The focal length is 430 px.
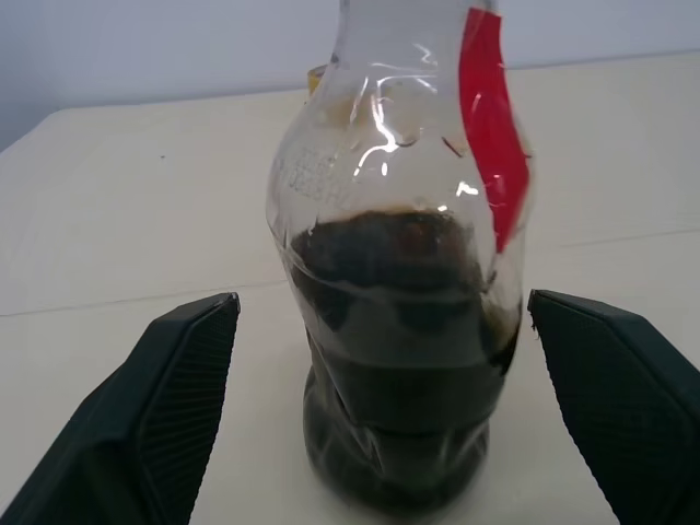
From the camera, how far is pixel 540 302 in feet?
0.316

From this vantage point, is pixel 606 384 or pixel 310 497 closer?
pixel 606 384

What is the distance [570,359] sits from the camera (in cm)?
8.4

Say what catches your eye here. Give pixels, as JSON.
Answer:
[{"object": "red strip", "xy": [492, 120]}]

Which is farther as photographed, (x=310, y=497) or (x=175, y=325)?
(x=310, y=497)

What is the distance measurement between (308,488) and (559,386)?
0.288 feet

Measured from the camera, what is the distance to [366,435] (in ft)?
0.321

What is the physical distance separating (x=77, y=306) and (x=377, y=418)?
0.206m

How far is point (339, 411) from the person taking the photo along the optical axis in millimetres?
102

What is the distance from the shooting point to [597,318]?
7.6cm

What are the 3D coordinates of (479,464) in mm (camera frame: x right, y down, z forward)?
(40, 60, 130)

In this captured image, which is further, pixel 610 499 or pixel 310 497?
pixel 310 497

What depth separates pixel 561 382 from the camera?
86mm

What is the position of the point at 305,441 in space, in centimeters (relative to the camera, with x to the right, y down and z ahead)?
(-1.4, 5.8, 14.2)

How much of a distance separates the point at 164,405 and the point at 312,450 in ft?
0.286

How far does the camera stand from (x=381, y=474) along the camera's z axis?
0.374ft

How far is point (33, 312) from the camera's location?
0.747 feet
